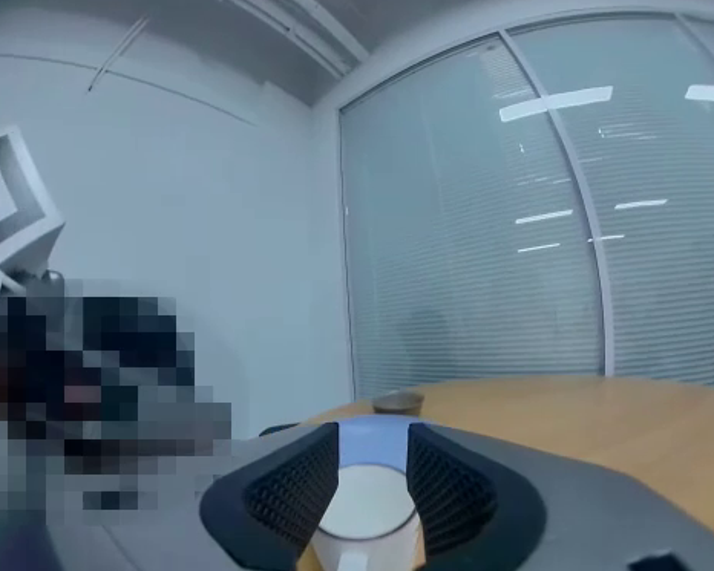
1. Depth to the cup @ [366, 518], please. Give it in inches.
The depth is 6.7 inches.
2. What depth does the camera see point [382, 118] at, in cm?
Point [382, 118] sits about 116.2 centimeters away.
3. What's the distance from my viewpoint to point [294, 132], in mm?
About 1355 millimeters from the camera.
